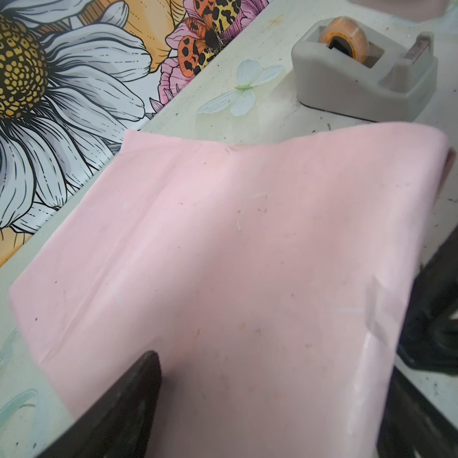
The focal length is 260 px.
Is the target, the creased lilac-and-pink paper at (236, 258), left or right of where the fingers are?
Left
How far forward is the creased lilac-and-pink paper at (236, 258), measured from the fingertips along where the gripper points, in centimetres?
2.7 cm
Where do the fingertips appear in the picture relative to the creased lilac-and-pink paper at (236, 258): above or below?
Below
